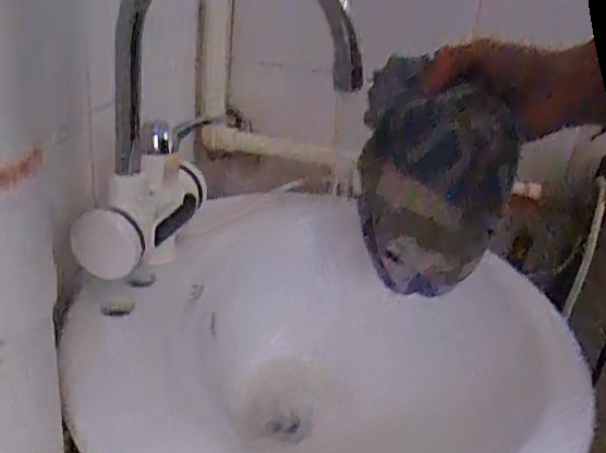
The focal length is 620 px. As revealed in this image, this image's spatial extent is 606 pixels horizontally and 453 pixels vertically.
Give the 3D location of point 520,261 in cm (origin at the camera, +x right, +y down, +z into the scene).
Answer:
(24.6, 4.0, 70.6)

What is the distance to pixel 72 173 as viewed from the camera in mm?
630

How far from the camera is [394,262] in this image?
50.7 cm

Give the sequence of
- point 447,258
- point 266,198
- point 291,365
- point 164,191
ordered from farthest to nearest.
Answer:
point 266,198, point 291,365, point 164,191, point 447,258

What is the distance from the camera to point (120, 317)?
562mm

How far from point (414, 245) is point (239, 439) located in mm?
287

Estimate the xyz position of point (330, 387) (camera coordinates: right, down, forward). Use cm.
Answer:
(3.0, 17.4, 67.7)

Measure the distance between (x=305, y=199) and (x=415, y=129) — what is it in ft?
1.07

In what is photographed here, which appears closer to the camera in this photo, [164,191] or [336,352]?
[164,191]

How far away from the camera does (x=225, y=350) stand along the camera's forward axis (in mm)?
633

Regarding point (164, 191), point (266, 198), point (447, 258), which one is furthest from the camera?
point (266, 198)

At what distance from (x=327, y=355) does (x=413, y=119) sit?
0.30 m

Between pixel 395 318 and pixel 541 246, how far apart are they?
18.5 cm

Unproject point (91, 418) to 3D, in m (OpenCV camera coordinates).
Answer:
(-0.188, 0.171, 0.555)

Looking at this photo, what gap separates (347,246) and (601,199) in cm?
28.9

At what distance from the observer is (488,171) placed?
0.48 metres

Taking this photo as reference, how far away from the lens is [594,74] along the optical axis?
522mm

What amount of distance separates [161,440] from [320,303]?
0.699ft

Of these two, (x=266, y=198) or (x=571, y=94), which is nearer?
(x=571, y=94)

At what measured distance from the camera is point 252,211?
2.525 feet

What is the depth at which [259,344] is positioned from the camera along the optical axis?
0.65 meters

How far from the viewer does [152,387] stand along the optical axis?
1.940ft

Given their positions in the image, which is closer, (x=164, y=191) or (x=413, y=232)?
(x=413, y=232)
